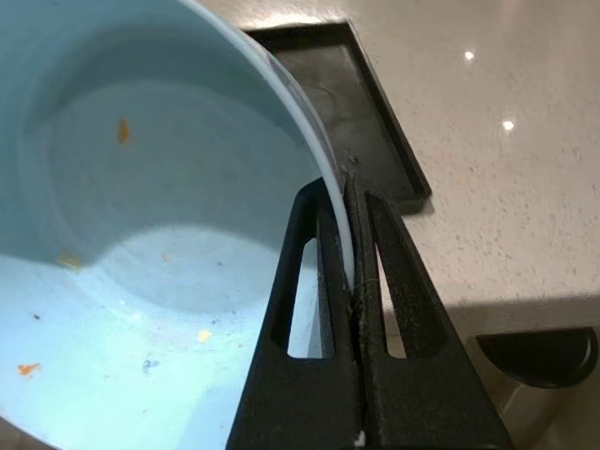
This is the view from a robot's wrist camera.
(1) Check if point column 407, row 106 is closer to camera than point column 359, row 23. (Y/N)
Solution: Y
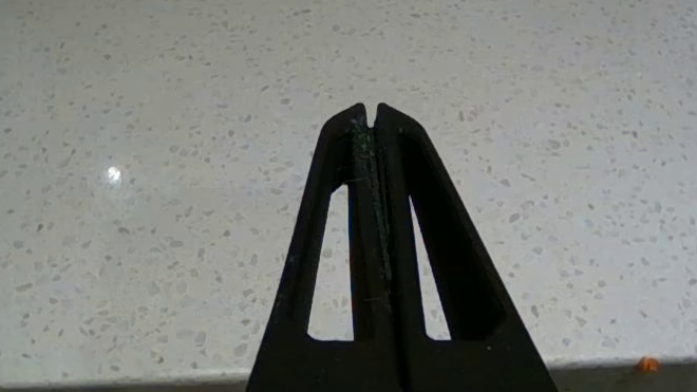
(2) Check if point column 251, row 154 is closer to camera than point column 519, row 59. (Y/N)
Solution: Y
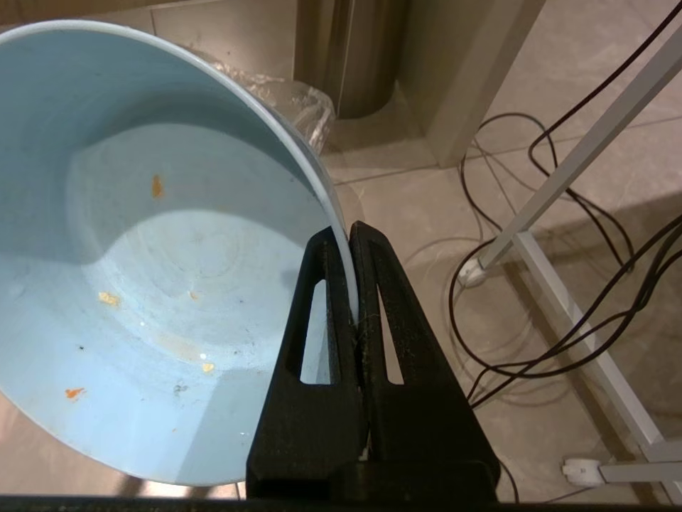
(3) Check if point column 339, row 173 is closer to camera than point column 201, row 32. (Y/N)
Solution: Y
